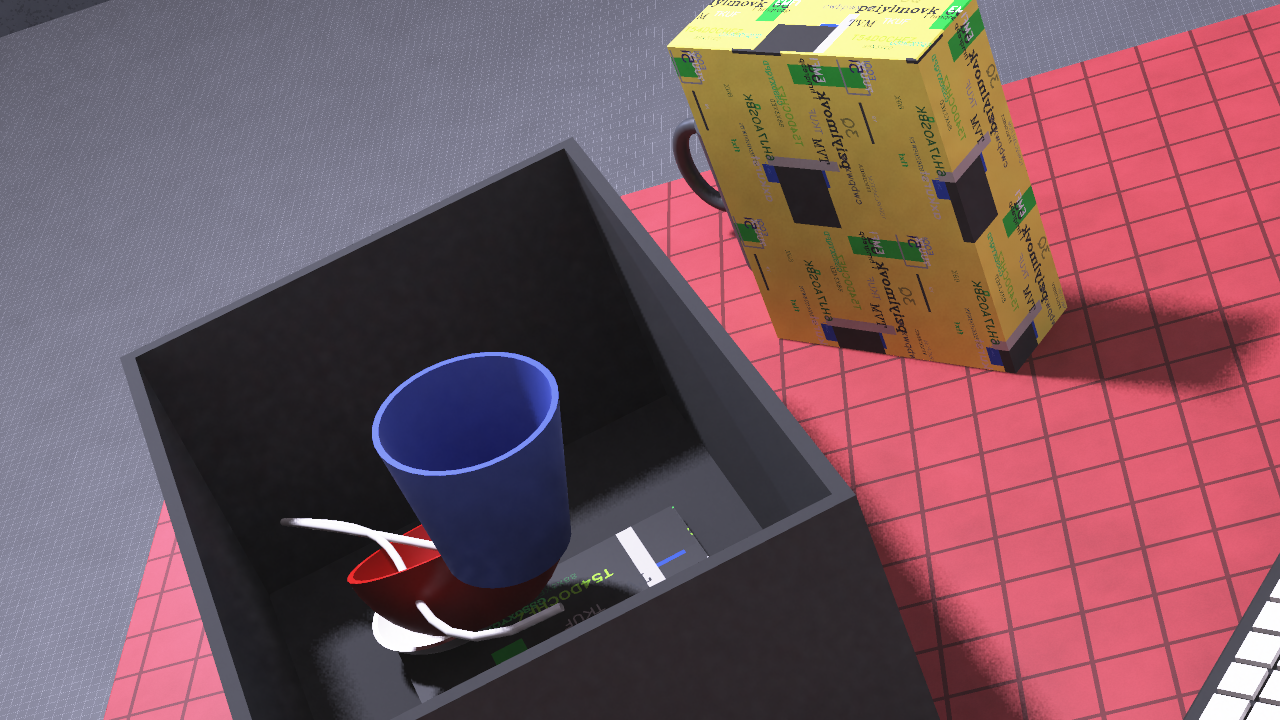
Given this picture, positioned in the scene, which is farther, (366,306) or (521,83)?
(521,83)

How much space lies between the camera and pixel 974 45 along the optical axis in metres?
1.209

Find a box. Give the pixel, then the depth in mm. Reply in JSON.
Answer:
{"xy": [874, 175], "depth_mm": 1243}

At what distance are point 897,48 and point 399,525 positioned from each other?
0.388m

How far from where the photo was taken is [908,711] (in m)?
1.025

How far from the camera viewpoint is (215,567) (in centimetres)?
113.2

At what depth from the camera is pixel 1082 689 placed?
1081 millimetres

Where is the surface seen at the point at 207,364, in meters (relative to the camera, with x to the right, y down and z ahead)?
(-0.224, 0.002, 1.266)

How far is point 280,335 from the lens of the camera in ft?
4.174

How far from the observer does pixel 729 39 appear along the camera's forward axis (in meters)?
1.254

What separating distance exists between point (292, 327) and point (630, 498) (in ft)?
0.654

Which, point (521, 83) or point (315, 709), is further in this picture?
point (521, 83)

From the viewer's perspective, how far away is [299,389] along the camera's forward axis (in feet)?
4.233

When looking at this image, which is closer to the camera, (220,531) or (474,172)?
(220,531)

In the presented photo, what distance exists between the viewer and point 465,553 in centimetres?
108.2

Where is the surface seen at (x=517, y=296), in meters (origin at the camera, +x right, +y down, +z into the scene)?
(-0.065, -0.034, 1.307)

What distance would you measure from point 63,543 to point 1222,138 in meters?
1.714

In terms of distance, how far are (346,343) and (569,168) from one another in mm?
149
